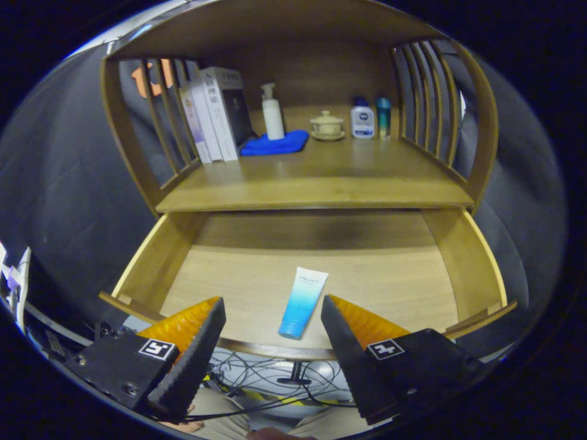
(1) If I drew a straight line from the lidded cup at 327,124 to the white pump bottle at 273,112, how long would it be?
A: 555 mm
B: 137 mm
C: 68 mm
D: 276 mm
Solution: B
(2) Depth of the white pump bottle at 273,112 from the viewer?
A: 885 mm
B: 1908 mm
C: 410 mm
Solution: C
(3) I want to know how far the lidded cup at 327,124 is from the camera.
A: 2371 mm
B: 718 mm
C: 395 mm
D: 1305 mm
Solution: C
(4) If I'm looking through this camera, how far away is the blue cloth at 274,143?
A: 240 mm
B: 147 mm
C: 391 mm
D: 90 mm
Solution: C
(5) Distance of the spot at 291,181 from the lens?
A: 285 mm
B: 610 mm
C: 133 mm
Solution: A
